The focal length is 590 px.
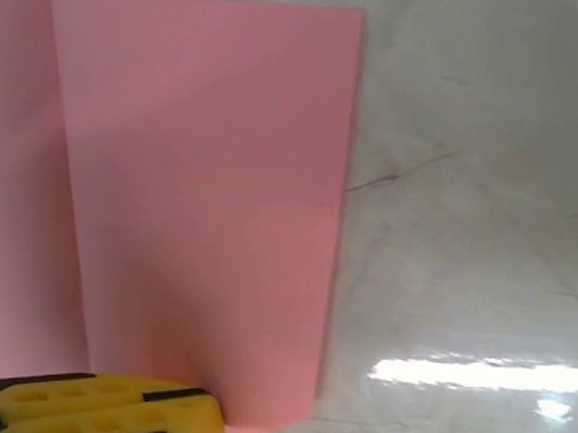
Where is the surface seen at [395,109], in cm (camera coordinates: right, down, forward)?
(2.1, -2.1, 12.2)

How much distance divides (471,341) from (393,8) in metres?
0.070

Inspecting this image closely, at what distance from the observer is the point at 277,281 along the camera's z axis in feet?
0.498

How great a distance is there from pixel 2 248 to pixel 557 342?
0.644ft

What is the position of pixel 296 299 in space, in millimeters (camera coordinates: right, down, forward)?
(2, 21, 150)

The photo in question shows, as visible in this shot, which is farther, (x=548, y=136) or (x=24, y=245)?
(x=24, y=245)

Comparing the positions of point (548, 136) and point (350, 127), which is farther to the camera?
point (350, 127)

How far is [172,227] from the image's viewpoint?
16.8 centimetres

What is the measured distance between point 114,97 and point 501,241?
0.109 meters

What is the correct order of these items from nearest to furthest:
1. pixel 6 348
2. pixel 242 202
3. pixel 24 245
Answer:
1. pixel 242 202
2. pixel 24 245
3. pixel 6 348

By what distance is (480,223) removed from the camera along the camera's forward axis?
0.389ft

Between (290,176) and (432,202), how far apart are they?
35 millimetres

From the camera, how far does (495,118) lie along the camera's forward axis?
0.112 metres

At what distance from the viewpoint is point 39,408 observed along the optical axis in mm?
151

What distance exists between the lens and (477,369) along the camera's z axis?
0.128 m

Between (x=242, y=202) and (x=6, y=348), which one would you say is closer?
(x=242, y=202)

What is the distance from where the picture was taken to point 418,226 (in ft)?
0.413

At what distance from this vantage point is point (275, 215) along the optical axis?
14.6 cm

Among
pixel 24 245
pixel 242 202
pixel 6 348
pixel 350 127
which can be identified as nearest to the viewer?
pixel 350 127

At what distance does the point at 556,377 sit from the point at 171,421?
9.4 cm

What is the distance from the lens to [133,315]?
19.0 cm

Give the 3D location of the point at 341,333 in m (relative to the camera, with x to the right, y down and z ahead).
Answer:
(0.013, 0.029, 0.146)
